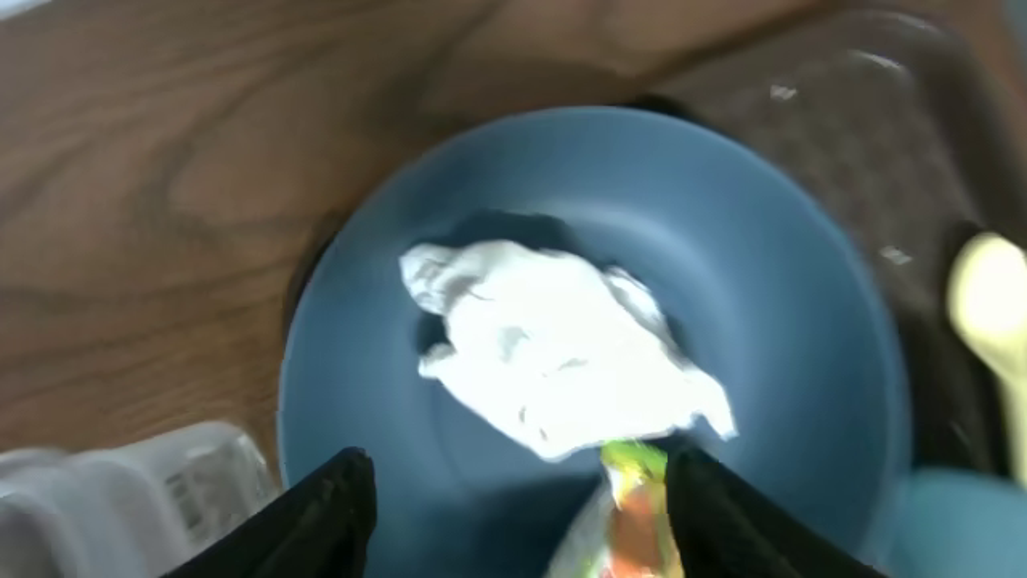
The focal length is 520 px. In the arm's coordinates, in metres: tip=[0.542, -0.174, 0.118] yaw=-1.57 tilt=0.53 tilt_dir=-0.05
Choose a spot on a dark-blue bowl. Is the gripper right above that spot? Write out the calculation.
Dark-blue bowl: at (618, 185)
Spot straight below the gripper: (506, 401)
Offset right in the picture: about 0.041 m
Offset up in the picture: about 0.080 m
Picture right, in the arm's axes = (cos(yaw), sin(yaw)) = (cos(-1.57), sin(-1.57)) = (0.001, -1.000)
Picture up, in the arm's axes = (-sin(yaw), cos(yaw)) = (1.000, 0.001)
Move = offset right * picture right + offset up * picture up = 0.041 * (0.001, -1.000) + 0.080 * (1.000, 0.001) = (0.080, -0.041) m
New position = tip + move = (0.542, -0.174) + (0.080, -0.041) = (0.622, -0.215) m
Length of the move = sqrt(0.080^2 + (-0.041)^2) = 0.090 m
Lined up (within 0.02 m)? 0.090 >= 0.02, so no
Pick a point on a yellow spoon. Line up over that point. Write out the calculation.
Yellow spoon: at (989, 270)
Spot straight below the gripper: (506, 401)
Offset right in the picture: about 0.196 m
Offset up in the picture: about 0.051 m
Picture right, in the arm's axes = (cos(yaw), sin(yaw)) = (cos(-1.57), sin(-1.57)) = (0.001, -1.000)
Picture up, in the arm's axes = (-sin(yaw), cos(yaw)) = (1.000, 0.001)
Move = offset right * picture right + offset up * picture up = 0.196 * (0.001, -1.000) + 0.051 * (1.000, 0.001) = (0.051, -0.196) m
New position = tip + move = (0.542, -0.174) + (0.051, -0.196) = (0.593, -0.370) m
Length of the move = sqrt(0.051^2 + (-0.196)^2) = 0.203 m
Lined up to begin with (within 0.02 m)? 0.203 >= 0.02, so no
